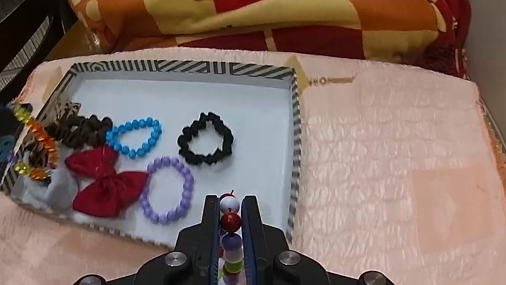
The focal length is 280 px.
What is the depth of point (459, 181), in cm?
24.6
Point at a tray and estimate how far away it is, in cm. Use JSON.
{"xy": [255, 100], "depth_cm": 34.0}
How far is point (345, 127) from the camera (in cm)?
31.2
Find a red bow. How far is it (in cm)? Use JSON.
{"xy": [113, 191], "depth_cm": 25.2}
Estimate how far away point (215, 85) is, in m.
0.36
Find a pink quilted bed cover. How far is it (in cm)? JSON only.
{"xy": [406, 191], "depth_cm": 25.3}
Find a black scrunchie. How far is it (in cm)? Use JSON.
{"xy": [190, 132], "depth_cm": 30.9}
